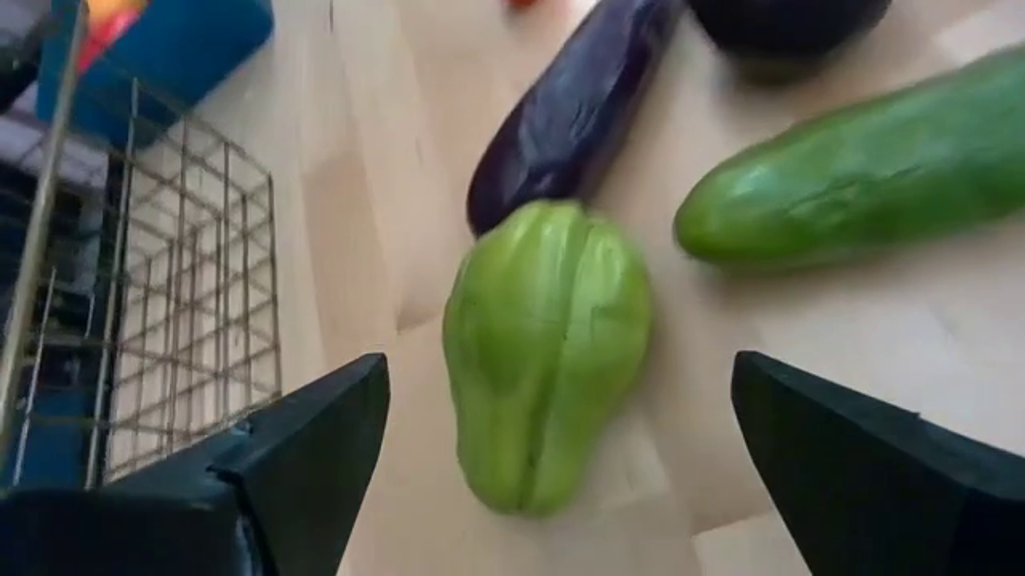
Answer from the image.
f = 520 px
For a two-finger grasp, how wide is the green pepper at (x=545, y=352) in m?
0.067 m
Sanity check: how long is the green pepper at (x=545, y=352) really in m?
0.096 m
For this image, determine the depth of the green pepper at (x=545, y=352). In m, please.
0.155 m
